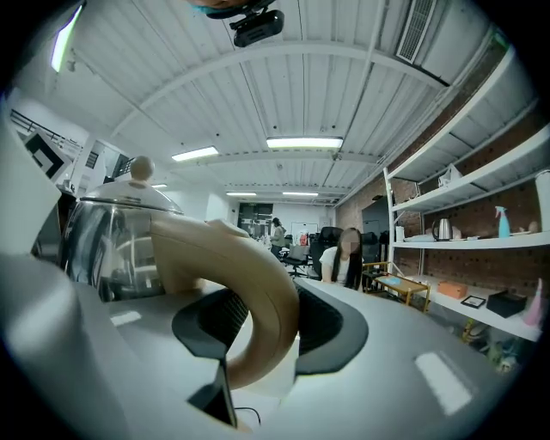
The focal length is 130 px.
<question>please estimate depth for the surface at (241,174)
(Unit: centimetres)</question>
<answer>Roughly 394.0 cm</answer>
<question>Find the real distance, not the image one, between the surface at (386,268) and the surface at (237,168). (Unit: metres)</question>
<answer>Roughly 3.870 m</answer>
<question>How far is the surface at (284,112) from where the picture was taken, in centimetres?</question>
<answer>Roughly 165.5 cm</answer>
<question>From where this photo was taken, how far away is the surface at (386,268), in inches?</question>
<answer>Roughly 49.2 in</answer>
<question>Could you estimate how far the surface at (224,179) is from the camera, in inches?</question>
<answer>Roughly 171.8 in</answer>
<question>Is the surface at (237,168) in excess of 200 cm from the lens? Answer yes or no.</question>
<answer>Yes</answer>
